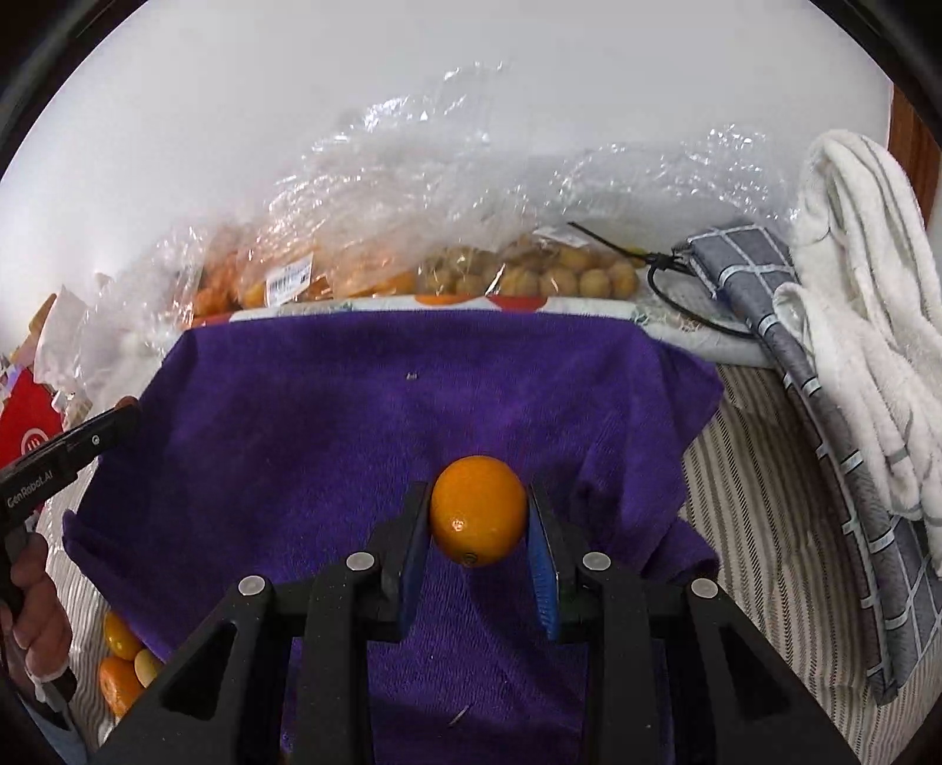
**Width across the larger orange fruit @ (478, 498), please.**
about 0.028 meters

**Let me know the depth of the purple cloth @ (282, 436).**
about 0.185 meters

